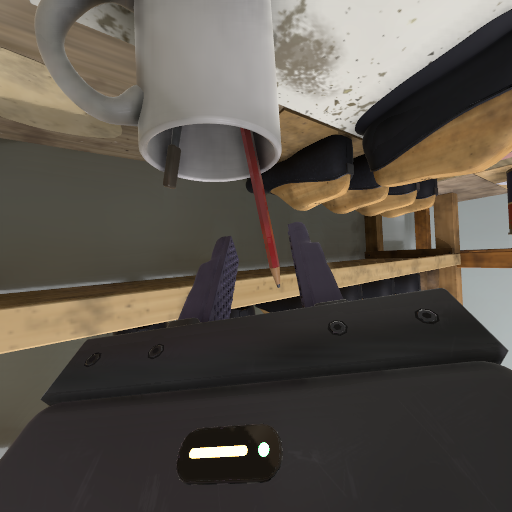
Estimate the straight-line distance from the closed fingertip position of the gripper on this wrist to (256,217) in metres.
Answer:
0.540

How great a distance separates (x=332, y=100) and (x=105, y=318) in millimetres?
303

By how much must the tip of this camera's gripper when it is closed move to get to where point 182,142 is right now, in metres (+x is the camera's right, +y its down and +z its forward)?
(-0.056, -0.070, 0.006)

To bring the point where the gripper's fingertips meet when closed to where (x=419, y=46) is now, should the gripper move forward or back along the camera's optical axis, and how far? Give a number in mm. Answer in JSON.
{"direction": "forward", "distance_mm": 22}

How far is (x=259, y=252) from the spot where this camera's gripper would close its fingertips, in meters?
0.532

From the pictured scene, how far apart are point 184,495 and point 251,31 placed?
0.158 m

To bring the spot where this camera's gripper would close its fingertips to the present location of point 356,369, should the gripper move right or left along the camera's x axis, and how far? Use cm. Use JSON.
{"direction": "right", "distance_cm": 1.7}

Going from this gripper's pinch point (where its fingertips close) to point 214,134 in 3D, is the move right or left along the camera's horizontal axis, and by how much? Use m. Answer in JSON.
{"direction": "left", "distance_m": 0.035}

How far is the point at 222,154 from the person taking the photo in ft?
0.557

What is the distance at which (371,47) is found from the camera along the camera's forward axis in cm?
17.3

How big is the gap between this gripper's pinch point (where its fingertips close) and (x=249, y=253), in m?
0.514

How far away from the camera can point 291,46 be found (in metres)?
0.167

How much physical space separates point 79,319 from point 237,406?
8.13 inches

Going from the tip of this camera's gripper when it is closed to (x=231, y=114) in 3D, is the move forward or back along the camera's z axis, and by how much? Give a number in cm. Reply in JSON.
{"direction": "back", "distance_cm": 5.5}

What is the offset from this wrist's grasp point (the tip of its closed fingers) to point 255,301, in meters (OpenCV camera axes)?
(-0.005, 0.067, 0.134)

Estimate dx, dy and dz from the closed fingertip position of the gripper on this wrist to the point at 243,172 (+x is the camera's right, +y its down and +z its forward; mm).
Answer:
(-13, -52, 14)

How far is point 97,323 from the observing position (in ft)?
0.649

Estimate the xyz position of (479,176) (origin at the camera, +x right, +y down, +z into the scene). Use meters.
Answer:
(0.555, -0.197, 0.562)

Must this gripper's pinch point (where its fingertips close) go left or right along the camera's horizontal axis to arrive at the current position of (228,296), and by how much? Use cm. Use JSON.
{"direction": "left", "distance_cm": 1.8}

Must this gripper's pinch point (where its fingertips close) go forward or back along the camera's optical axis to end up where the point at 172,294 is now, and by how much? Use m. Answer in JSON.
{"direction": "forward", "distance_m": 0.080}
